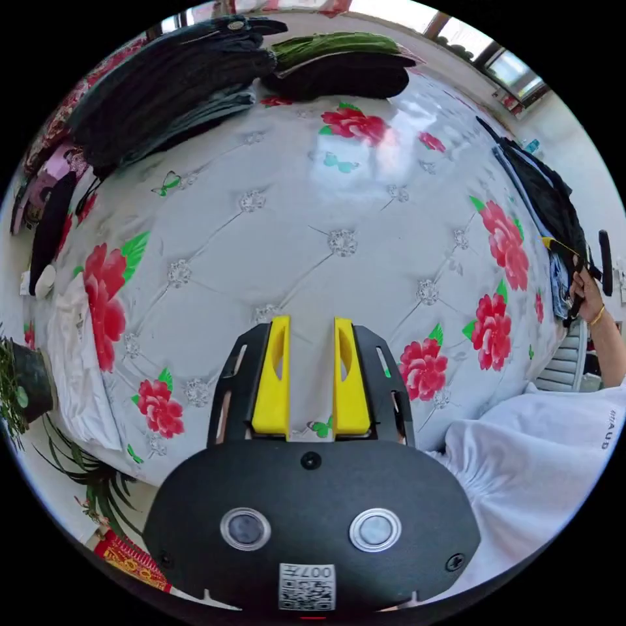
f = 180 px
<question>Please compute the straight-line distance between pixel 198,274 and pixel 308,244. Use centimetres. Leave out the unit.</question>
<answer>14.6</answer>
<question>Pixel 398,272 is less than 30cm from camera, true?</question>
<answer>yes</answer>
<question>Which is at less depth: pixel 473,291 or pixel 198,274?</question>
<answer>pixel 198,274</answer>
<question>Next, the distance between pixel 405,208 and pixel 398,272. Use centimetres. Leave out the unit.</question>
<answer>11.1</answer>
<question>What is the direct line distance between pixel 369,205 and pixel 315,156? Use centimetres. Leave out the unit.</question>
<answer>12.4</answer>
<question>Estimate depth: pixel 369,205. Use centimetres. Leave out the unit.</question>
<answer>22.8</answer>
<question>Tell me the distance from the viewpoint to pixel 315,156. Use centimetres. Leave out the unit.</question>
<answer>22.5</answer>
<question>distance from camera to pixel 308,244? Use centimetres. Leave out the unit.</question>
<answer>21.7</answer>
